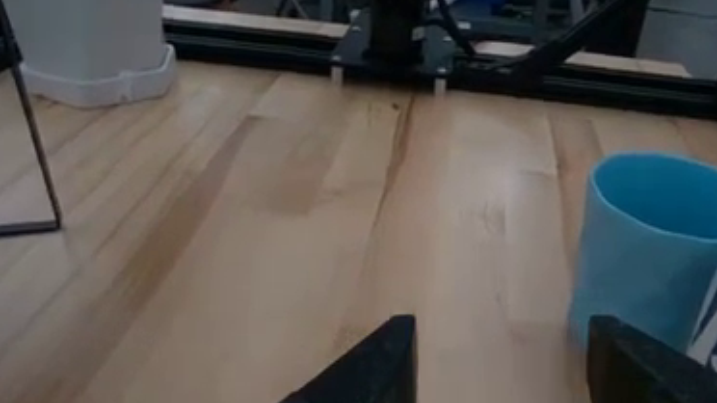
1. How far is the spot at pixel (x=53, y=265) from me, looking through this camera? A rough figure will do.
16 in
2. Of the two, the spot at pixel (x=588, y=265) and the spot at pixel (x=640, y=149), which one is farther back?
the spot at pixel (x=640, y=149)
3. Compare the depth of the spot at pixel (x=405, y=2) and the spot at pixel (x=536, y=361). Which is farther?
the spot at pixel (x=405, y=2)
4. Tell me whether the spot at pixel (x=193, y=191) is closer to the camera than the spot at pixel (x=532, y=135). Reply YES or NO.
YES
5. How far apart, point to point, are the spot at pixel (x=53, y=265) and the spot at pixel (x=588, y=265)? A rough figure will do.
12 in
